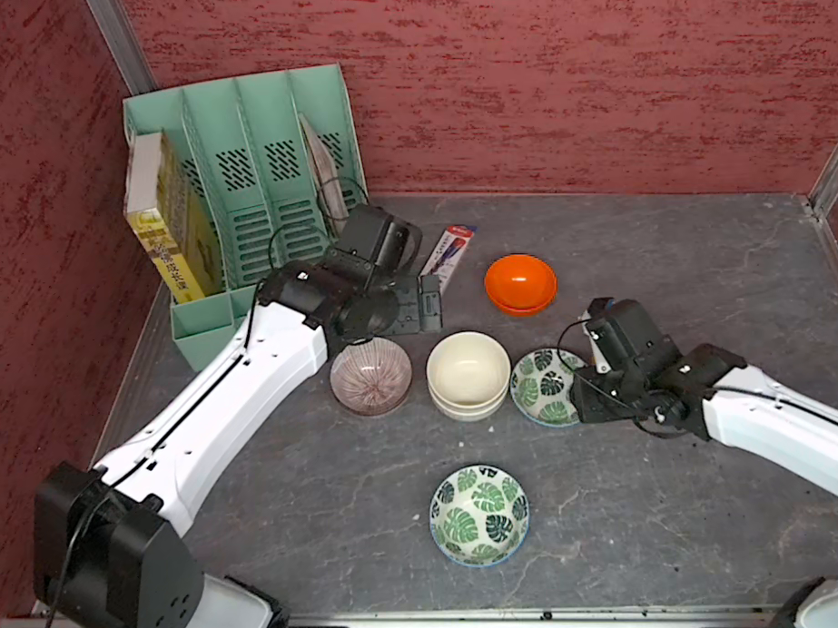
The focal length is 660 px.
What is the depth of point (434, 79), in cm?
107.4
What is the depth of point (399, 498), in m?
0.878
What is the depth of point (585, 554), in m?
0.835
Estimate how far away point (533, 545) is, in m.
0.840
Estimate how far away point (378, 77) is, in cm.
107.1
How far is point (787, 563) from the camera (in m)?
0.832
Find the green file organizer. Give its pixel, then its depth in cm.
(267, 155), 113.9 cm
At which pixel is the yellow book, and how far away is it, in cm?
(172, 215), 89.7 cm
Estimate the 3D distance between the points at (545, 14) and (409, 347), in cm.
53.1
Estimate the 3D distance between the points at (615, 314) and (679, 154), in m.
0.620
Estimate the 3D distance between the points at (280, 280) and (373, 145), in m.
0.658
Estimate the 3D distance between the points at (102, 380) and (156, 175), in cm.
33.8
